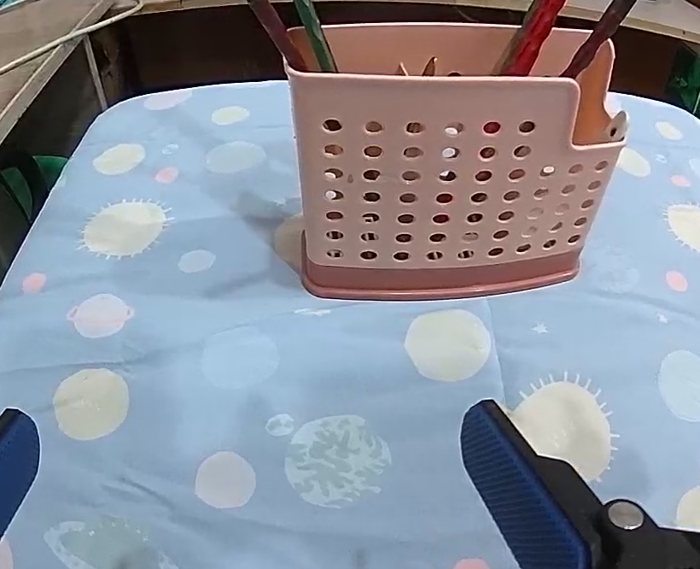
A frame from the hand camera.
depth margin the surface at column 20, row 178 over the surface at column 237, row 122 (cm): 13.8
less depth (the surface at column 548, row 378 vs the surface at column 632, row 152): surface at column 548, row 378
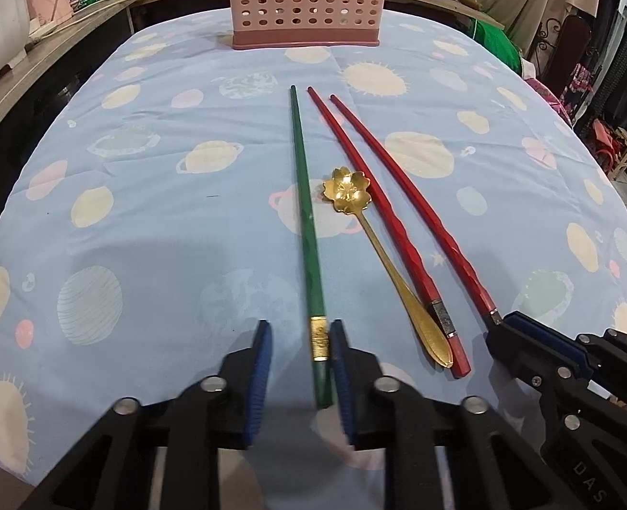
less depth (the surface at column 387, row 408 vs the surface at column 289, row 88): surface at column 387, row 408
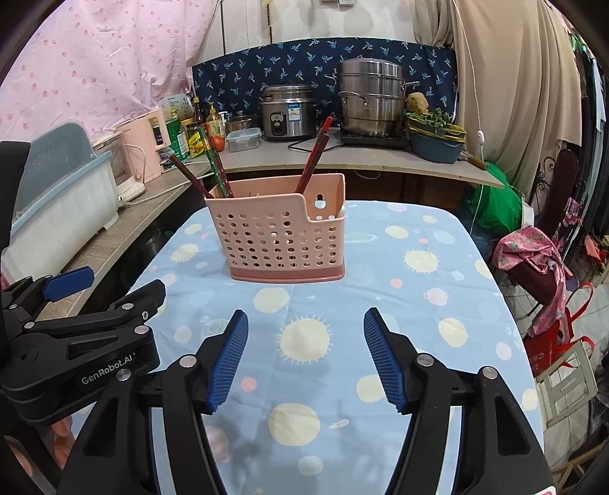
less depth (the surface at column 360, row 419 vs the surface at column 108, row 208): surface at column 360, row 419
